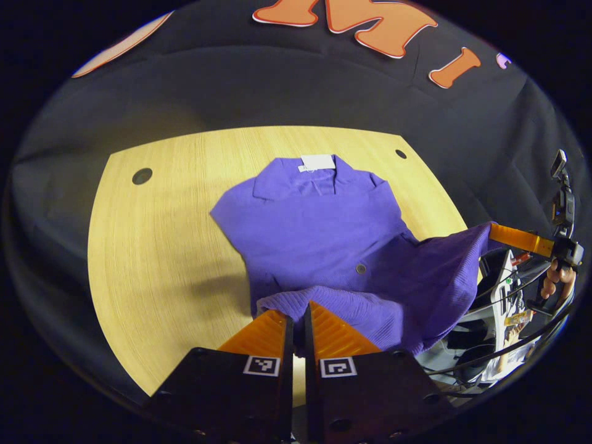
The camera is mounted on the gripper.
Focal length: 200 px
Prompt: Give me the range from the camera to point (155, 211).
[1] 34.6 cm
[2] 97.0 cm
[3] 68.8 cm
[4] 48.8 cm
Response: [1] 34.6 cm

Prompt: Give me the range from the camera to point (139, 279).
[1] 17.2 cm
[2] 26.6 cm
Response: [2] 26.6 cm

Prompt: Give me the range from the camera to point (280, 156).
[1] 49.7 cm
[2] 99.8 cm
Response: [1] 49.7 cm

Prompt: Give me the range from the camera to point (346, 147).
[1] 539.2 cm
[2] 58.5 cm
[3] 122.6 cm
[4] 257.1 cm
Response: [2] 58.5 cm

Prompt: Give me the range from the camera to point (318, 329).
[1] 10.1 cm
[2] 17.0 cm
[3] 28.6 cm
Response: [1] 10.1 cm

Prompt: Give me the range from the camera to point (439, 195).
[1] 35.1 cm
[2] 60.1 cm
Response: [2] 60.1 cm

